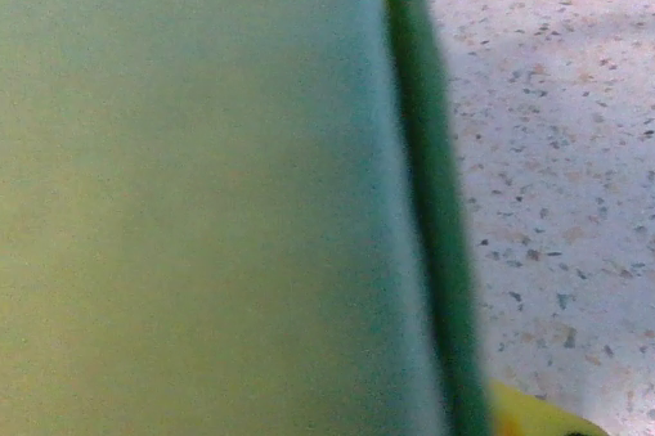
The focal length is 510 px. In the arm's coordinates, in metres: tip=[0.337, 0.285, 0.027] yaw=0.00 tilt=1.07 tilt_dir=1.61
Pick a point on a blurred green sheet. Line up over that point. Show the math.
Blurred green sheet: pixel (188, 201)
Going straight down, the gripper lands at: (394, 397)
Error right in the picture ≈ -0.052 m
Error up in the picture ≈ 0.048 m
Picture right, in the arm's axes = (cos(yaw), sin(yaw)) = (cos(0.00), sin(0.00)) = (1.000, 0.000)
Picture up, in the arm's axes = (-sin(yaw), cos(yaw)) = (0.000, 1.000)
Move = error right × picture right + error up × picture up = -0.052 × (1.000, 0.000) + 0.048 × (0.000, 1.000) = (-0.052, 0.048) m
New position = tip + move = (0.337, 0.285) + (-0.052, 0.048) = (0.285, 0.333) m
Length of the move = √((-0.052)² + 0.048²) = 0.071 m
Lined up to begin with (within 0.02 m)? 0.071 ≥ 0.02, so no
